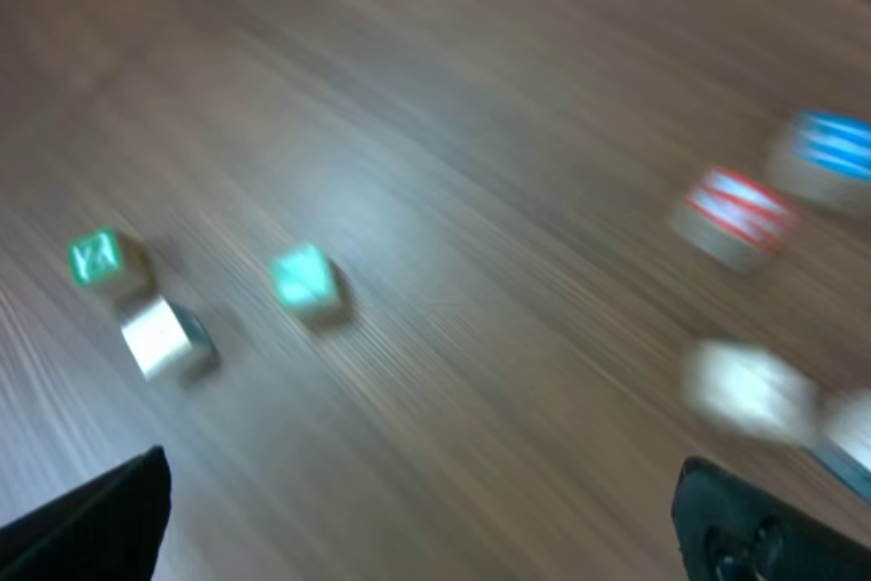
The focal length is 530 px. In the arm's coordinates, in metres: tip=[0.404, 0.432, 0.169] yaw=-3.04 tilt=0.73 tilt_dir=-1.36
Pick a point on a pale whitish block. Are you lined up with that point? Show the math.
Pale whitish block: pixel (752, 394)
Going straight down, the gripper lands at: (459, 459)
Error right in the picture ≈ 0.136 m
Error up in the picture ≈ 0.029 m
Picture right, in the arm's axes = (cos(yaw), sin(yaw)) = (cos(-3.04), sin(-3.04)) = (-0.995, -0.101)
Picture up, in the arm's axes = (-sin(yaw), cos(yaw)) = (0.101, -0.995)
Move = error right × picture right + error up × picture up = 0.136 × (-0.995, -0.101) + 0.029 × (0.101, -0.995) = (-0.132, -0.043) m
Target = tip + move = (0.404, 0.432) + (-0.132, -0.043) = (0.272, 0.389) m
Distance to move = √((-0.132)² + (-0.043)²) = 0.139 m
Lined up (within 0.02 m)? 0.139 ≥ 0.02, so no
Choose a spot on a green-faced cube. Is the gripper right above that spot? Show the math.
Green-faced cube: pixel (107, 252)
Going straight down, the gripper lands at: (459, 459)
Error right in the picture ≈ -0.201 m
Error up in the picture ≈ 0.114 m
Picture right, in the arm's axes = (cos(yaw), sin(yaw)) = (cos(-3.04), sin(-3.04)) = (-0.995, -0.101)
Picture up, in the arm's axes = (-sin(yaw), cos(yaw)) = (0.101, -0.995)
Move = error right × picture right + error up × picture up = -0.201 × (-0.995, -0.101) + 0.114 × (0.101, -0.995) = (0.212, -0.093) m
Target = tip + move = (0.404, 0.432) + (0.212, -0.093) = (0.616, 0.339) m
Distance to move = √(0.212² + (-0.093)²) = 0.232 m
Lined up (within 0.02 m)? 0.232 ≥ 0.02, so no
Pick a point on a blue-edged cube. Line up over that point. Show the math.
Blue-edged cube: pixel (837, 163)
Going straight down, the gripper lands at: (459, 459)
Error right in the picture ≈ 0.193 m
Error up in the picture ≈ 0.141 m
Picture right, in the arm's axes = (cos(yaw), sin(yaw)) = (cos(-3.04), sin(-3.04)) = (-0.995, -0.101)
Picture up, in the arm's axes = (-sin(yaw), cos(yaw)) = (0.101, -0.995)
Move = error right × picture right + error up × picture up = 0.193 × (-0.995, -0.101) + 0.141 × (0.101, -0.995) = (-0.178, -0.160) m
Target = tip + move = (0.404, 0.432) + (-0.178, -0.160) = (0.226, 0.272) m
Distance to move = √((-0.178)² + (-0.160)²) = 0.239 m
Already lined up (within 0.02 m)? 0.239 ≥ 0.02, so no
